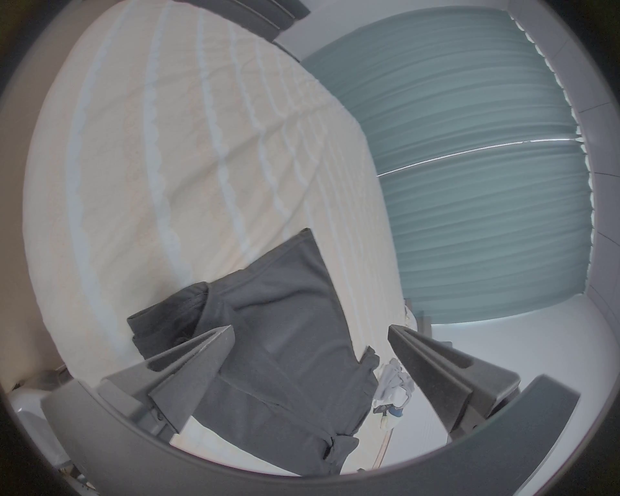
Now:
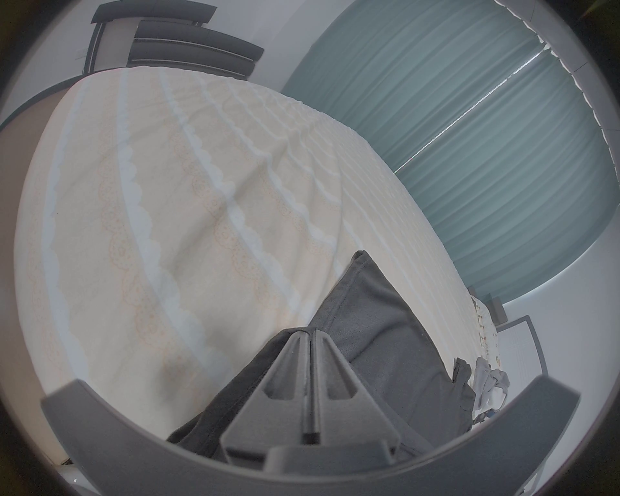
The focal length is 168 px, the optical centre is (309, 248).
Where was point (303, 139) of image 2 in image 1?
[300, 120]
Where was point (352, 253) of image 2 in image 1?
[301, 228]
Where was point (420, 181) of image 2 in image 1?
[398, 192]
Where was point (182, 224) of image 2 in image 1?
[183, 168]
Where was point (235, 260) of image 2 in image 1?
[213, 205]
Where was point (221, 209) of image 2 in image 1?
[213, 165]
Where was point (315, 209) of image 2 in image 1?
[284, 185]
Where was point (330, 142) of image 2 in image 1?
[326, 129]
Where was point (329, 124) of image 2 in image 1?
[335, 111]
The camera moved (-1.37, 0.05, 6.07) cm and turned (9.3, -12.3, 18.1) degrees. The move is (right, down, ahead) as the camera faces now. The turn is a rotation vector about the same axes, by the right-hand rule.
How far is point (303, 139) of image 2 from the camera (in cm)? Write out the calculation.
In image 1: (300, 120)
Lens distortion: too large to triangulate
Depth ≈ 32.5 cm
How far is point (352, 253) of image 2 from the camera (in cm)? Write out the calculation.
In image 1: (301, 228)
Lens distortion: small
With the camera's turn undone = (301, 228) rotated by (-9.3, 12.3, -18.1) degrees = (335, 253)
Disparity in x = 335 - 352 = -17 px
Pixels from centre = 335 - 309 = 26 px
Depth = (focal length * move right - pixels from centre * move ahead) / disparity = (168 * (-1.37) - 26 * 6.07) / (-17) = (-230.16 - 157.82) / (-17) = -387.98 / (-17) = 22.8 cm
